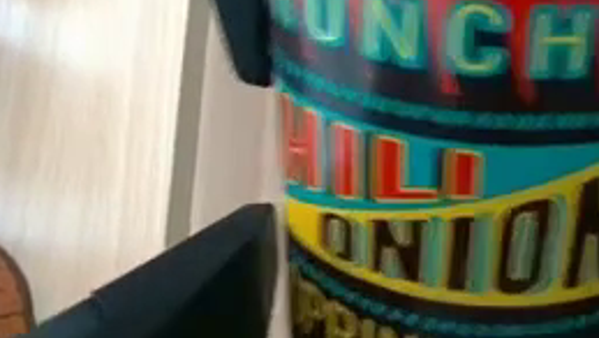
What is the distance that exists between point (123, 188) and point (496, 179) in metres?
0.236

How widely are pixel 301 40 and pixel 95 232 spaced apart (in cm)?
23.5

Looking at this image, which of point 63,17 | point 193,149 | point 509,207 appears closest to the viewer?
point 509,207

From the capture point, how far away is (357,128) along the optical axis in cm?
6.7

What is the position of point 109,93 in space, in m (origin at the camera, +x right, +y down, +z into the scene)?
(-0.071, -0.029, 0.298)

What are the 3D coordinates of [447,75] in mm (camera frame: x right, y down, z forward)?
(12, -8, 60)

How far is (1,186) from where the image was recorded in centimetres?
32.6

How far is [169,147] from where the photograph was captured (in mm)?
275

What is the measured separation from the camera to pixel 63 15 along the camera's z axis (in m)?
0.323

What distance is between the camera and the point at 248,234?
0.097 metres

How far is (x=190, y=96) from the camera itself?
27.9 cm

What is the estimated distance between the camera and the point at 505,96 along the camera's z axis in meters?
0.060

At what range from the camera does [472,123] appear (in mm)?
61

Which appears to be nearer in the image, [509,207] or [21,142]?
[509,207]

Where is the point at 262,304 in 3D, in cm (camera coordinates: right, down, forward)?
(-0.4, 1.8, 10.2)

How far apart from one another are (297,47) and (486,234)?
2.5 centimetres

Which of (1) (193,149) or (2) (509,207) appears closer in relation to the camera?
(2) (509,207)

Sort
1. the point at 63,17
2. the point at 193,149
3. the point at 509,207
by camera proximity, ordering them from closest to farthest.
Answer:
the point at 509,207 → the point at 193,149 → the point at 63,17

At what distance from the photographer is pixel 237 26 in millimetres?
83

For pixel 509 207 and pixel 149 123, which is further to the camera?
pixel 149 123

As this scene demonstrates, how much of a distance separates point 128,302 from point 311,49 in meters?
0.031
